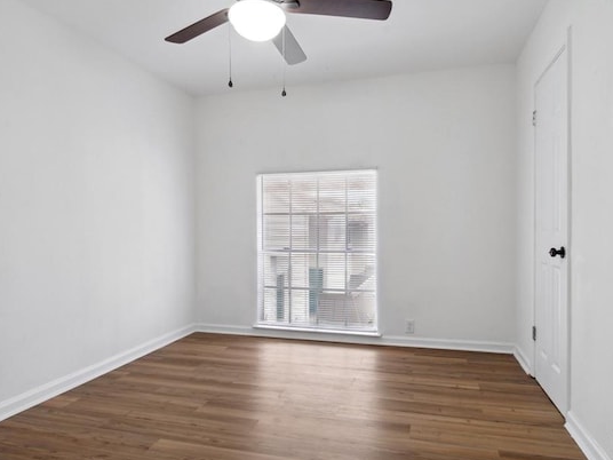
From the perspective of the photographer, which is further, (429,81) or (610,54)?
(429,81)

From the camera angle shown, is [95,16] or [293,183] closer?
[95,16]

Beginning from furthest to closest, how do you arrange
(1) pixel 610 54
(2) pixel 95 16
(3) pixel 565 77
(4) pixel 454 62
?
(4) pixel 454 62, (2) pixel 95 16, (3) pixel 565 77, (1) pixel 610 54

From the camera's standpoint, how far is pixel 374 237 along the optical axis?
412 cm

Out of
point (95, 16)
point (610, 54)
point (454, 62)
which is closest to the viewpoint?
point (610, 54)

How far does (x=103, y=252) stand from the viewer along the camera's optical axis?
344 centimetres

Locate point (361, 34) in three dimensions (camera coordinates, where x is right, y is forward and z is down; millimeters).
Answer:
(451, 3161, -1577)

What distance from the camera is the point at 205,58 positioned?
3670 millimetres

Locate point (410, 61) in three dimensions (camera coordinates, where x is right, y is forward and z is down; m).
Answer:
(0.97, 3.65, -1.58)

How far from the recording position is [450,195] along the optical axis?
3860mm

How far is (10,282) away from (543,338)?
3.69 meters

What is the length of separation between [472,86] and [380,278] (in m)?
2.11

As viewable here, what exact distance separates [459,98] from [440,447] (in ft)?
10.1

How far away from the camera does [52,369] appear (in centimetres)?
298

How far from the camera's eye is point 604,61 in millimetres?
1838

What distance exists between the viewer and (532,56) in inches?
121

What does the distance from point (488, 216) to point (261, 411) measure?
2.71m

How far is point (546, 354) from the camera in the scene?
2.75 meters

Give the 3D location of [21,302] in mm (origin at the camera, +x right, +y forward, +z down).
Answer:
(-1920, 2754, 489)

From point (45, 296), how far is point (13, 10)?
6.40ft

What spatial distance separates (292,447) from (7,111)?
275 cm

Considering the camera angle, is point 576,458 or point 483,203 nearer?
point 576,458

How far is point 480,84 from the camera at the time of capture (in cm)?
375
